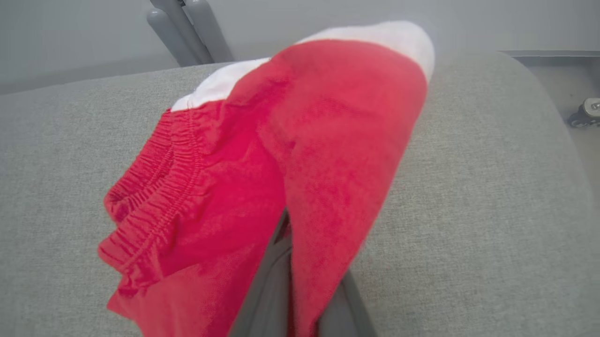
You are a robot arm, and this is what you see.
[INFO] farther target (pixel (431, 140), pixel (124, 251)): Pixel (431, 140).
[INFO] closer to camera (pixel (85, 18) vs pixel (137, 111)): Pixel (137, 111).
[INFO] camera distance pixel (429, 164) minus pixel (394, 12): -11 inches.
